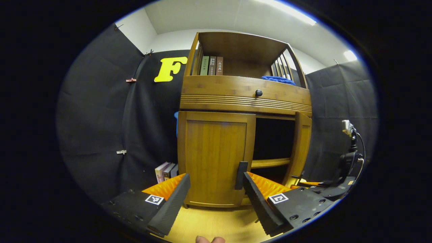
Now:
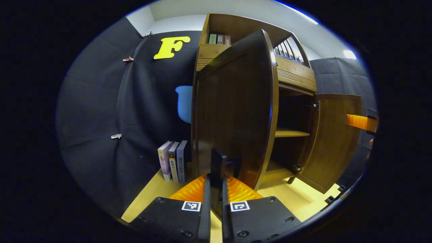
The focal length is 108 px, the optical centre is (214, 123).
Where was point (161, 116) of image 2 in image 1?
[162, 137]
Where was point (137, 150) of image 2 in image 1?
[140, 166]
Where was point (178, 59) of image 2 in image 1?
[177, 83]
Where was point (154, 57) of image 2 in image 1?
[154, 80]
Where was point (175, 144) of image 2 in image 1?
[171, 166]
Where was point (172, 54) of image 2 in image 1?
[171, 78]
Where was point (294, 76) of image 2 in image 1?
[282, 103]
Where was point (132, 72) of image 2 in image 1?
[135, 93]
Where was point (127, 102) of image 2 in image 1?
[131, 122]
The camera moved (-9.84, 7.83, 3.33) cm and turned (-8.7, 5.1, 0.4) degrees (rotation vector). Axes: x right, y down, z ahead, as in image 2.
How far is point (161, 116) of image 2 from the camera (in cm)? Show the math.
Match in image 1: (162, 137)
Lens distortion: too large to triangulate
Depth by eye ≈ 73.7 cm
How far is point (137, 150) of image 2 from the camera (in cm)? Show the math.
Match in image 1: (140, 166)
Lens distortion: too large to triangulate
Depth by eye ≈ 72.2 cm
